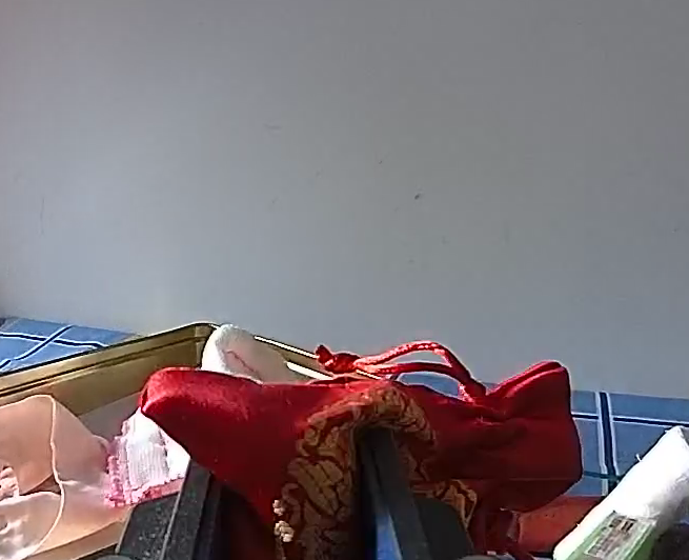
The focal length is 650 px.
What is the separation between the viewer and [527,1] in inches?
16.29

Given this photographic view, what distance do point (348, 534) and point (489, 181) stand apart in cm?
38.1

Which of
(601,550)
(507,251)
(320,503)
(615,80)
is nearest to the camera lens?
(320,503)

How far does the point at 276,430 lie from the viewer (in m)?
0.10

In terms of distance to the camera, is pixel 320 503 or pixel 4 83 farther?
pixel 4 83

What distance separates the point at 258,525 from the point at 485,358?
40.0 centimetres

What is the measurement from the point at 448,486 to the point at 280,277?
0.41 metres

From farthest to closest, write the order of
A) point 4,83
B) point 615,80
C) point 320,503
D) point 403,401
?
1. point 4,83
2. point 615,80
3. point 403,401
4. point 320,503

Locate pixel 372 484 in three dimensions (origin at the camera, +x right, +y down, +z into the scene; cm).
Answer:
(0.5, 3.4, 10.3)

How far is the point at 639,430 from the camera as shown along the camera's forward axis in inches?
15.68

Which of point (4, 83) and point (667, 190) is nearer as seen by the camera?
point (667, 190)

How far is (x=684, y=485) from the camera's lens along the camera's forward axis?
220mm

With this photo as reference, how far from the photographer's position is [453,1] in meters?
0.43

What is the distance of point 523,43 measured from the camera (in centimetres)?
42.3

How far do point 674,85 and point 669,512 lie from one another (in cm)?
29.8

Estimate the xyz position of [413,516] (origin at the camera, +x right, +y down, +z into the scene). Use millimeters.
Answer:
(11, 35, 93)

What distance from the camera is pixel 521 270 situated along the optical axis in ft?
1.51

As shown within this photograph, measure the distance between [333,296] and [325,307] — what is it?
0.01m

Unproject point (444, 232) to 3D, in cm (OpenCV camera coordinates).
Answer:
(7.4, -3.5, 47.4)

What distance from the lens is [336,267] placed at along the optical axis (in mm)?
509

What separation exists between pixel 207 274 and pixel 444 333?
0.21 m

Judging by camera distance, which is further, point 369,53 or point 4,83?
point 4,83

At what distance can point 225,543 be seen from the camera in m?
0.10
